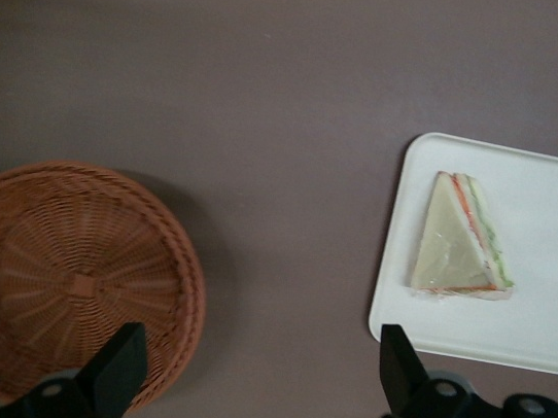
As the crow flies, the sandwich at pixel (457, 242) to the reddish-brown wicker basket at pixel (66, 268) is 18.4 inches.
The estimated depth of pixel (546, 216) from the camera is 18.6 inches.
The sandwich at pixel (457, 242) lies at roughly 18.7 inches from the camera.
The reddish-brown wicker basket at pixel (66, 268) appears at a camera distance of 18.9 inches.
